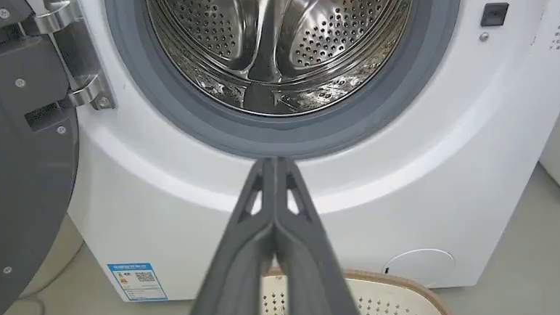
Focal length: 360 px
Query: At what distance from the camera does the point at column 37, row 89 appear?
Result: 31.3 cm.
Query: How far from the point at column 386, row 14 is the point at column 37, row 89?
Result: 61.9 cm.
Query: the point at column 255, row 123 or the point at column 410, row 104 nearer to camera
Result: The point at column 410, row 104.
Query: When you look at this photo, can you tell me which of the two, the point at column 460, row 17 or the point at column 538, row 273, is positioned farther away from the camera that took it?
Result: The point at column 538, row 273.
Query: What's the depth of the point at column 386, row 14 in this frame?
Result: 69.8 cm.
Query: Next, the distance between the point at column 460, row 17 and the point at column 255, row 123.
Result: 27.8 cm.
